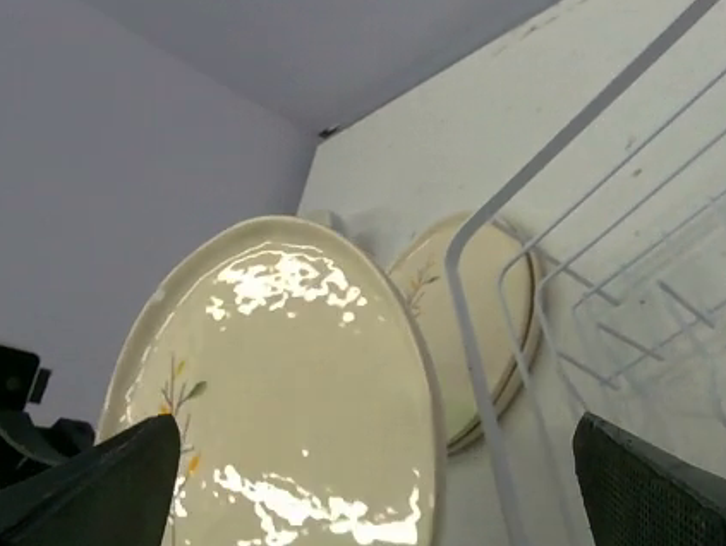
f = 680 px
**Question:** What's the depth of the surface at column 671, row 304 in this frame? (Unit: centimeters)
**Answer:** 38.9 cm

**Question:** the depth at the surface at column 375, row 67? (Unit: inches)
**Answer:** 33.2 in

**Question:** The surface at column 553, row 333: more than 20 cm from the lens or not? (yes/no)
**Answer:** yes

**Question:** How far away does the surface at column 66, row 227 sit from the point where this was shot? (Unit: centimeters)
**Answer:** 83.0 cm

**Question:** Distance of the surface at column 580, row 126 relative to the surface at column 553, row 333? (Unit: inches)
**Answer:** 6.3 in

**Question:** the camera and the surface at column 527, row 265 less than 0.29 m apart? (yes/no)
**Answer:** no

